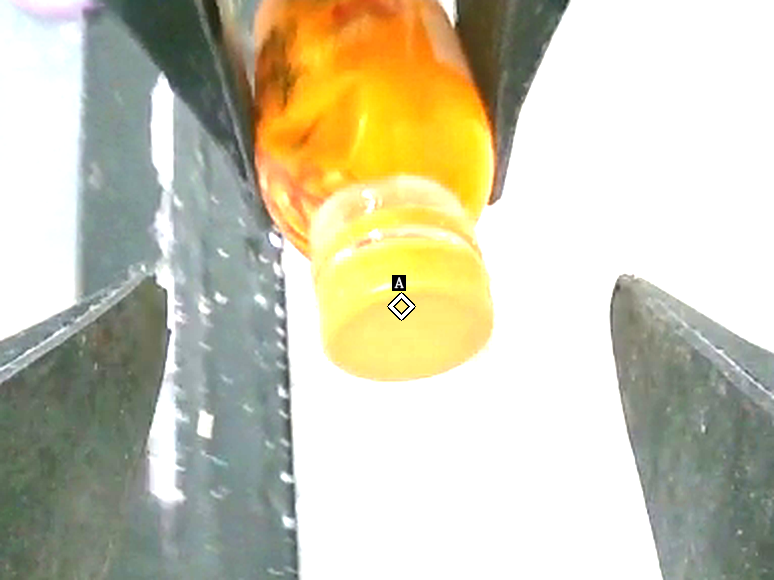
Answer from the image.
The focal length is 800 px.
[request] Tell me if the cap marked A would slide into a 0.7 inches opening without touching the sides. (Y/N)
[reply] N.
